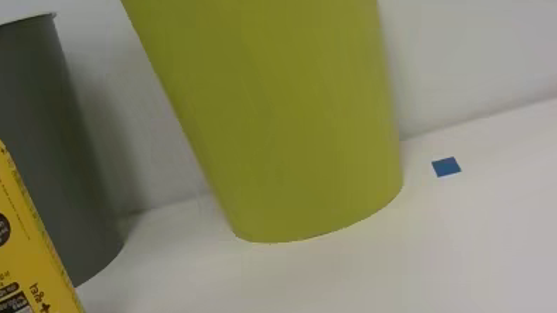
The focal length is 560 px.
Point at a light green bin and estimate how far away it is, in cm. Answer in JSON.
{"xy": [274, 50], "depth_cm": 37.8}
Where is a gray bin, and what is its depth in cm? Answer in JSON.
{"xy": [21, 85], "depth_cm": 44.8}
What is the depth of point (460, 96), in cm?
55.6
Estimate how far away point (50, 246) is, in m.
0.321
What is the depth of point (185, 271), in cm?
45.8
